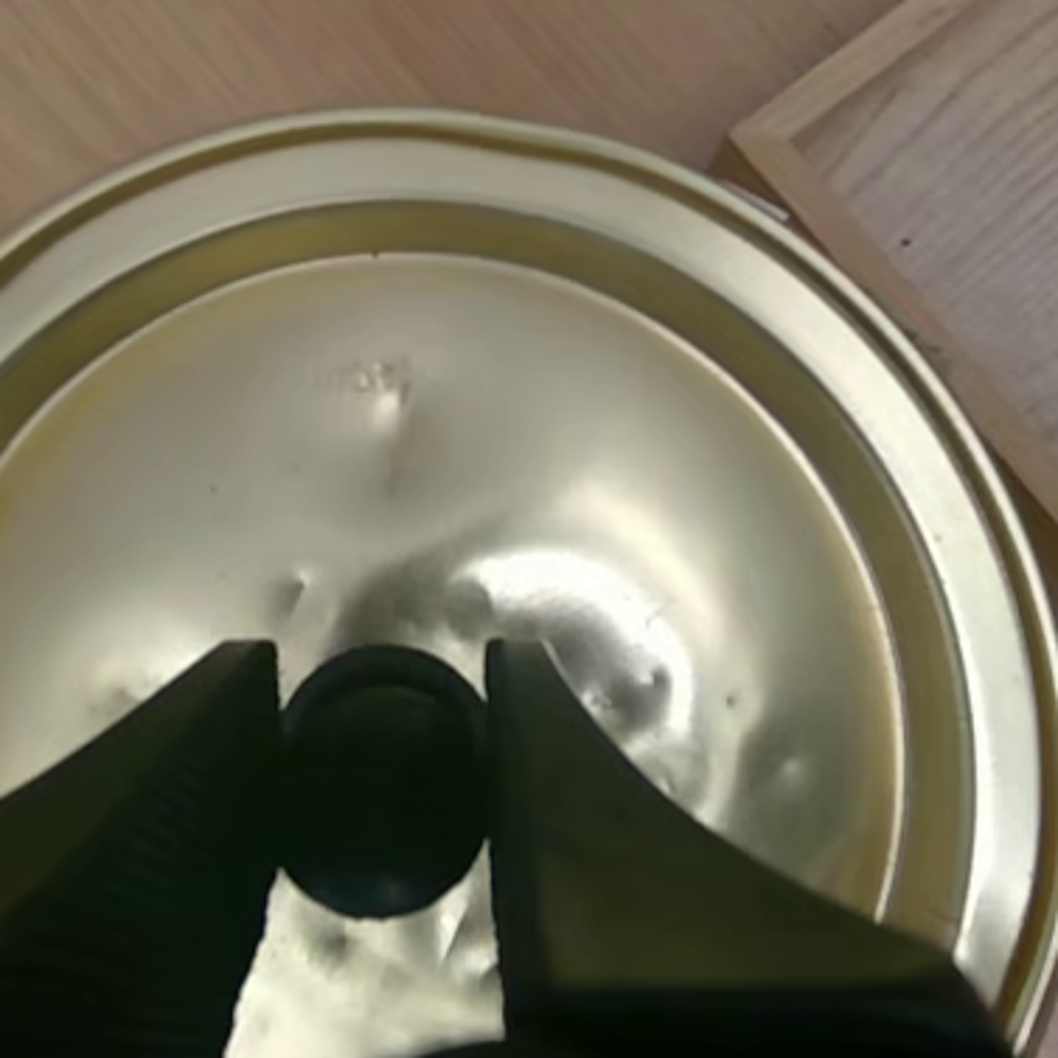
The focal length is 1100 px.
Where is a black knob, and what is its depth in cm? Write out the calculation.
Location: (383, 787)
Edges: (378, 920), (390, 648)
Size in the image = sqrt((390 - 378)^2 + (920 - 648)^2) = 272 px
Physical size ≈ 2.8 cm
Distance = focal length * physical size / size in the image = 1100 * 2.8 / 272 = 11.3 cm
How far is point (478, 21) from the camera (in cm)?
23.7
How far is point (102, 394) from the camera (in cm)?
14.9
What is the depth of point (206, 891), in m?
0.099
